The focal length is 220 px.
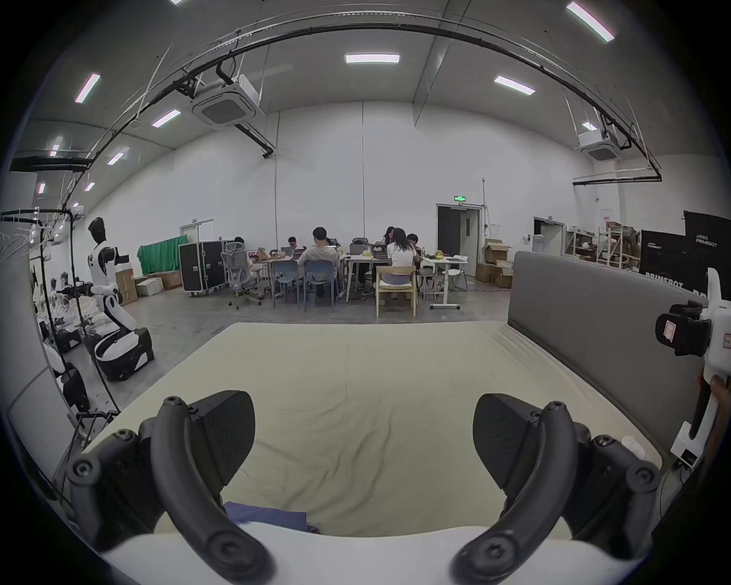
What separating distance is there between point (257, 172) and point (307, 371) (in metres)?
6.792

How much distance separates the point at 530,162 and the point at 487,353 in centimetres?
823.9

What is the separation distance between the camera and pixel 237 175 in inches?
213.01

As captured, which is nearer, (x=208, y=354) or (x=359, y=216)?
(x=208, y=354)

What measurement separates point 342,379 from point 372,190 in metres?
5.769

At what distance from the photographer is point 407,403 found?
0.684 metres

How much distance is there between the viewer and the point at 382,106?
4.927m

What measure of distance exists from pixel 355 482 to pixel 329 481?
0.211ft

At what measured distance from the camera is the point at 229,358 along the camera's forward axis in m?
0.945

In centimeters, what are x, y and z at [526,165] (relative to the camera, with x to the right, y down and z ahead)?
(551.4, -438.5, 521.7)

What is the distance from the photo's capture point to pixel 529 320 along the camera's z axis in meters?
1.083

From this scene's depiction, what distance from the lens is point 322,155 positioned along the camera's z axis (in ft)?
17.530

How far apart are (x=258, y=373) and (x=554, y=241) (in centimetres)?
994.6

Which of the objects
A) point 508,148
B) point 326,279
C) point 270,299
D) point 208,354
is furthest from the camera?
point 508,148

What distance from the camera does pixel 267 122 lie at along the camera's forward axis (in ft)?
16.372

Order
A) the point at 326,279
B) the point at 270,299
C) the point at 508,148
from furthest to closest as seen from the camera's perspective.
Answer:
1. the point at 508,148
2. the point at 270,299
3. the point at 326,279

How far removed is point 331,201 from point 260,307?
367.5 cm

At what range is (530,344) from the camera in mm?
985

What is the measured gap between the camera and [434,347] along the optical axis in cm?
108.1

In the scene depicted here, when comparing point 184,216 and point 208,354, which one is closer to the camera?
point 208,354

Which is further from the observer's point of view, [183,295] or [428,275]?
[183,295]

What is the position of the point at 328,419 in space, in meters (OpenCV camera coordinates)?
(-0.119, 0.405, 0.615)

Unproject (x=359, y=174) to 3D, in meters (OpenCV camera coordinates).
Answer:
(-0.165, -3.346, 5.488)
